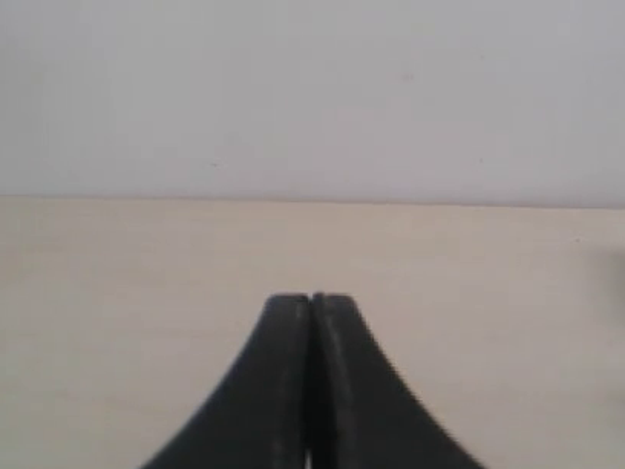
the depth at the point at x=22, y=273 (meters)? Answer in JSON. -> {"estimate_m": 0.582}
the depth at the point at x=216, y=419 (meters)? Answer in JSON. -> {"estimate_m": 0.082}
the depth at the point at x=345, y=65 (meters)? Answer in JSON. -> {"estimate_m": 0.645}
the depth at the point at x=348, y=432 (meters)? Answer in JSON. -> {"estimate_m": 0.081}
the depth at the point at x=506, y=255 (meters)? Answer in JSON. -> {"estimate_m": 0.612}
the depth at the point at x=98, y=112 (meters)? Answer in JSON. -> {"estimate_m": 0.668}
